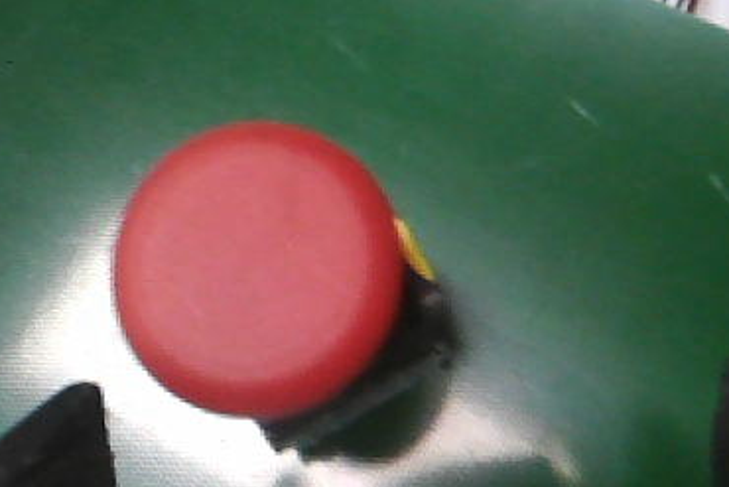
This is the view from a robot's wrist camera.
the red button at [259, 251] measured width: 3.5 cm
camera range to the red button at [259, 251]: 11.4 cm
